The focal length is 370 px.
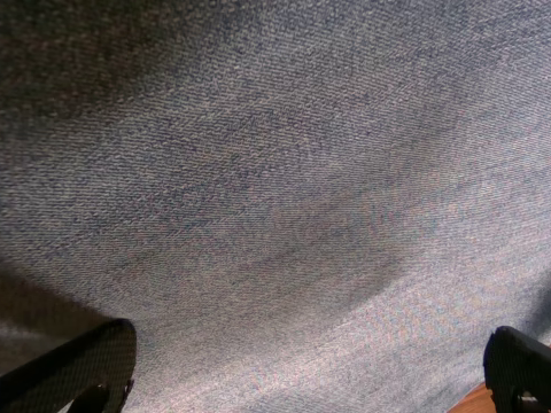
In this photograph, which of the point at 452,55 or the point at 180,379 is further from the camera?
the point at 180,379

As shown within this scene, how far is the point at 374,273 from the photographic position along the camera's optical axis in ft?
0.392

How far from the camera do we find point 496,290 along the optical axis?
15.4 centimetres

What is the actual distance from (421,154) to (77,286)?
0.297 feet

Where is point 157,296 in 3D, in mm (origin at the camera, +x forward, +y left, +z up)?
(98, 30, -23)

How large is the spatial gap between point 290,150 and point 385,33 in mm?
32

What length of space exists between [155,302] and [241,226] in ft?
0.099

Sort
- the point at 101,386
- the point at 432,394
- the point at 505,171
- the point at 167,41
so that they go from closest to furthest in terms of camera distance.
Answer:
the point at 167,41 < the point at 101,386 < the point at 505,171 < the point at 432,394

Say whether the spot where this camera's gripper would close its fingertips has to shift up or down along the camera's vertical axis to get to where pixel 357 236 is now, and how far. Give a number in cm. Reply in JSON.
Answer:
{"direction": "up", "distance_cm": 2.5}

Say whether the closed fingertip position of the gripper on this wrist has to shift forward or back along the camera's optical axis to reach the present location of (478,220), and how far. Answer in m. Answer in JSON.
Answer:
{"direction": "forward", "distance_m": 0.026}

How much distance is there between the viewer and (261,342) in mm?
122

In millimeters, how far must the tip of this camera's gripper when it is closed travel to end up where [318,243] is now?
26

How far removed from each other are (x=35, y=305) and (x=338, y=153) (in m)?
0.077

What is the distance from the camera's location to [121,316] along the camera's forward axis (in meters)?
0.098

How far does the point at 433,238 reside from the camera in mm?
118

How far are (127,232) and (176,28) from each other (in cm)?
4.4

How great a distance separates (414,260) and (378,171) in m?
0.043

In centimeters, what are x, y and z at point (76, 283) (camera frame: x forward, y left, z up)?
(8.8, 4.4, -1.7)

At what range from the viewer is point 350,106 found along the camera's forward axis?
0.273ft

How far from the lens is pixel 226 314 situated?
0.109m

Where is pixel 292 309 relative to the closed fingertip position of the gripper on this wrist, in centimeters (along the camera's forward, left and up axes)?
(2.2, 0.3, 0.2)

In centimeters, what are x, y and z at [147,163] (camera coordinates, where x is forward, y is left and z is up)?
(7.8, 2.5, 0.9)

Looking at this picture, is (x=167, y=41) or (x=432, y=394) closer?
(x=167, y=41)

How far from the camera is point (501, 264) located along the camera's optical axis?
0.142 meters

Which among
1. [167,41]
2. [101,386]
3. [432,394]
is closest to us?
[167,41]

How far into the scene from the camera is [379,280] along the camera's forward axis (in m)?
0.122

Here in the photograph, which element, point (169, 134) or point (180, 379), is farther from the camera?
point (180, 379)
